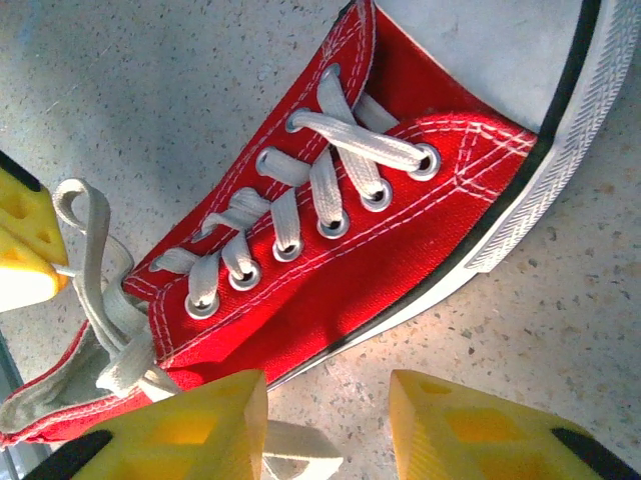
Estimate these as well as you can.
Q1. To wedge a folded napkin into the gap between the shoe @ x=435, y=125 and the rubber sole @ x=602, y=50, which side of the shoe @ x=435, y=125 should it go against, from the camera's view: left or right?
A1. right

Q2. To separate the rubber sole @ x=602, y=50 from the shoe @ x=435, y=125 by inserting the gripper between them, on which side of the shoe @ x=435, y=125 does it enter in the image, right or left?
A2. right

